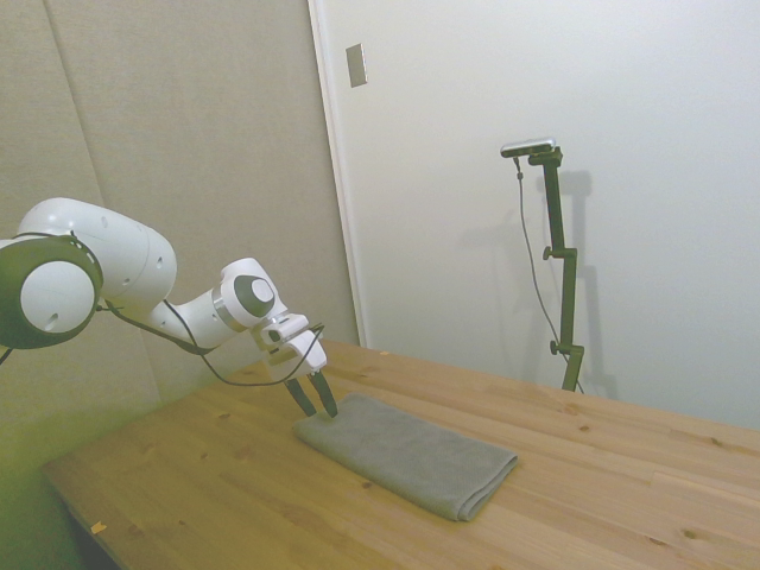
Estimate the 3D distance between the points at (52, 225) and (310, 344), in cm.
45.3
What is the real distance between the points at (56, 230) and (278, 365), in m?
0.513
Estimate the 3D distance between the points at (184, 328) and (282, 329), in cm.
16.5
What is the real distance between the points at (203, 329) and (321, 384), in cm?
23.8
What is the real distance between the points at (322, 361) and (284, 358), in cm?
10.2
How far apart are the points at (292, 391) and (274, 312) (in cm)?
18.4
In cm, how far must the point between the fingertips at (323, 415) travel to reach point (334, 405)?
5.2
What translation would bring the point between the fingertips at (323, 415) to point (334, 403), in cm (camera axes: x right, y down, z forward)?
2.5, -3.3, -3.5
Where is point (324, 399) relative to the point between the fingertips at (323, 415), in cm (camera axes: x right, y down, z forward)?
0.8, -4.3, -4.8
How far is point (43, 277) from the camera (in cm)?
42.9
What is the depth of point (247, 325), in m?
0.826
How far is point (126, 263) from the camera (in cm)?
57.3
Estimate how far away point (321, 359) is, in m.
0.861
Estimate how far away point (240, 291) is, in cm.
79.9
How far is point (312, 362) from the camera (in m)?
0.850
